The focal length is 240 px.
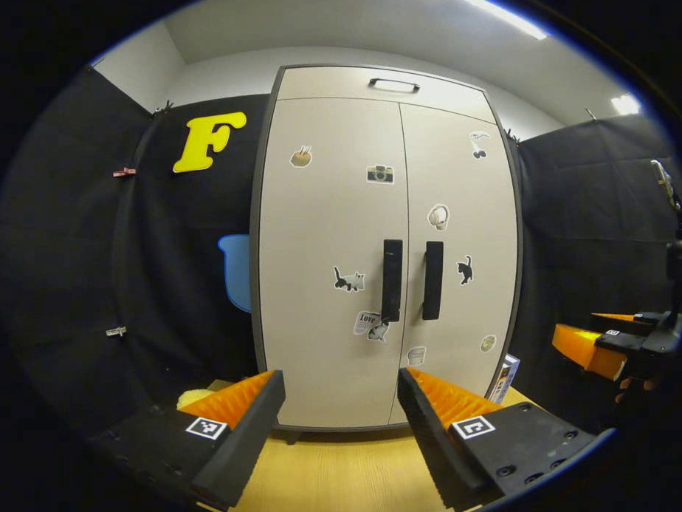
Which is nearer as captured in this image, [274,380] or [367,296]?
[274,380]

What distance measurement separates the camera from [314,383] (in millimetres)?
405

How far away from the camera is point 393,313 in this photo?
36.6 cm

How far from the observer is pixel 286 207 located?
0.388 metres

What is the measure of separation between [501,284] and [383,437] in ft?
1.894

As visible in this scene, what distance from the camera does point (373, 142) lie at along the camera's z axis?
15.49 inches

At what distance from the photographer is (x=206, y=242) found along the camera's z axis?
0.751m

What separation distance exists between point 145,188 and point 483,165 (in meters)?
1.124

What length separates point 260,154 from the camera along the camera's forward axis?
1.257 feet

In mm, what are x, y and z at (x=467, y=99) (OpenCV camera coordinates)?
(312, -443, 397)

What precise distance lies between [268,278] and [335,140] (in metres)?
0.309

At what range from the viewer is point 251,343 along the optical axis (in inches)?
31.01

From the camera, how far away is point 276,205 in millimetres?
387

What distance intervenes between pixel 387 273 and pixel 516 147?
1.296m

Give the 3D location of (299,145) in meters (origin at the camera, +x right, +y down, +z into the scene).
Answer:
(-0.076, -0.230, 0.387)

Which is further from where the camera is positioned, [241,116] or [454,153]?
[241,116]

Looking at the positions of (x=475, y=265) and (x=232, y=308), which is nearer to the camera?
(x=475, y=265)

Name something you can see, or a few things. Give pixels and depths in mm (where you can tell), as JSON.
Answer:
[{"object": "small box", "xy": [505, 376], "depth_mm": 464}, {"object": "wooden floor", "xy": [342, 473]}, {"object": "handle", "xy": [393, 83]}, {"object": "pale double-door shoe cabinet", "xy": [327, 213], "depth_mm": 392}]
